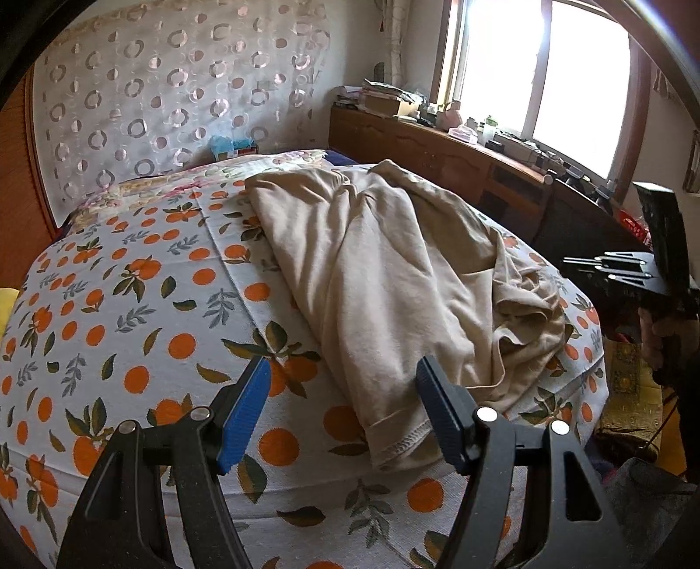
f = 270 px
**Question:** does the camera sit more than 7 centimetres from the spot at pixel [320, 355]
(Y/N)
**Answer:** Y

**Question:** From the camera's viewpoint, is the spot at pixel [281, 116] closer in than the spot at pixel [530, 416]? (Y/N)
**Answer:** N

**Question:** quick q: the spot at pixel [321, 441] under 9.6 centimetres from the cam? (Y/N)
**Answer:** N

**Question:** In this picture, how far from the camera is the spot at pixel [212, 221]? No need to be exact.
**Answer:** It's about 25 centimetres away.

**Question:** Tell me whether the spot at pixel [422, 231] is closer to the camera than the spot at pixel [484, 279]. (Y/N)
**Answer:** N

